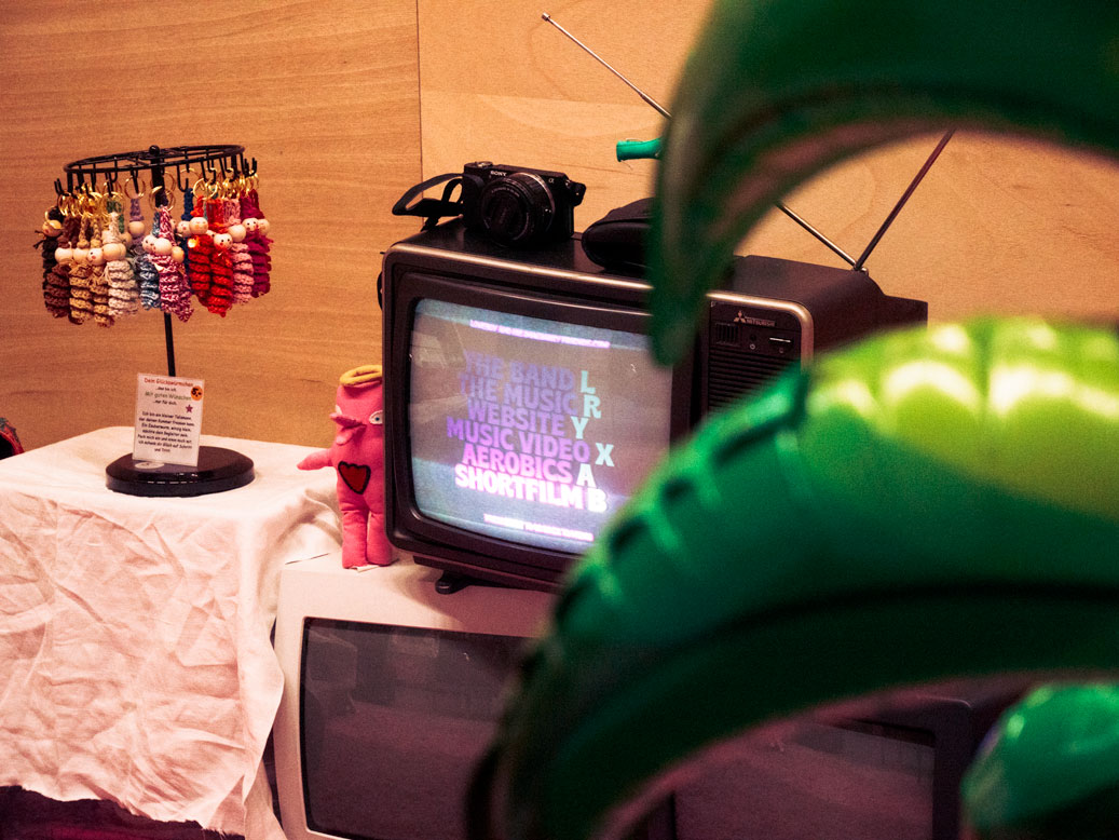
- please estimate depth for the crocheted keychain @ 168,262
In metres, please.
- 1.73 meters
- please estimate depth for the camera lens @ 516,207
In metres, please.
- 1.54 meters
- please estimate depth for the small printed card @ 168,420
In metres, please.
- 1.80 meters
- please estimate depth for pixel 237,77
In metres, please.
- 2.06 meters
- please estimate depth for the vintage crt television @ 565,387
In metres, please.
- 1.50 meters
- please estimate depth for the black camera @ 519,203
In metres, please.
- 1.54 meters
